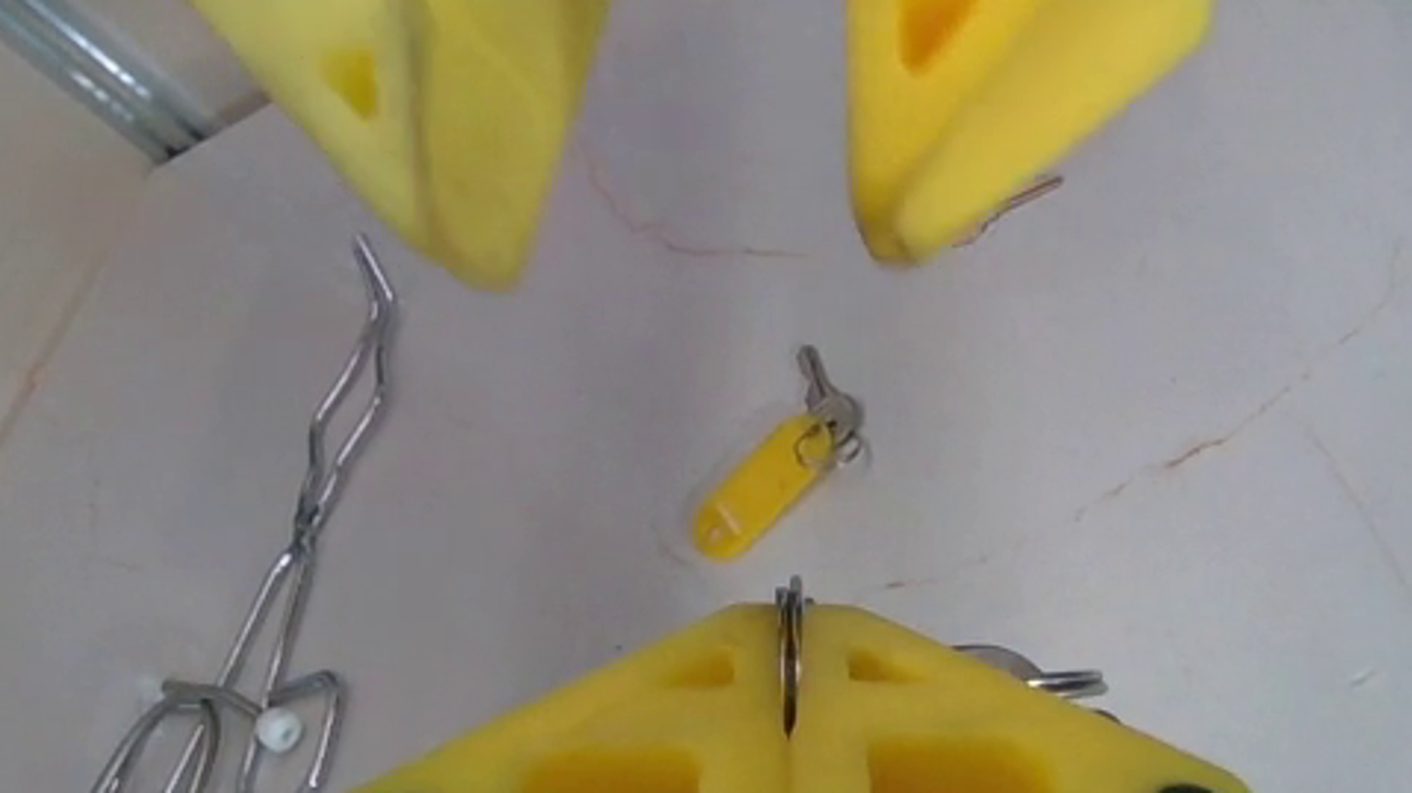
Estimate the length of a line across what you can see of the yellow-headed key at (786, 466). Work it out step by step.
Physical size ~ 5.4 cm
Opposite edges: (728, 558), (835, 389)
Size in pixels = sqrt((835 - 728)**2 + (558 - 389)**2) = 200 px
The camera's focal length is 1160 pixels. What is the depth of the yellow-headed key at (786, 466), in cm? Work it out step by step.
Depth = focal length * physical size / size in pixels = 1160 * 5.4 / 200 = 31.3 cm
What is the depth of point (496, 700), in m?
0.319
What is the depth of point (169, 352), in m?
0.572
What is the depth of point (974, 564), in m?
0.270
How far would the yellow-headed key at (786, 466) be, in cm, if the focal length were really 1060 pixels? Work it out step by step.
Depth = focal length * physical size / size in pixels = 1060 * 5.4 / 200 = 28.6 cm
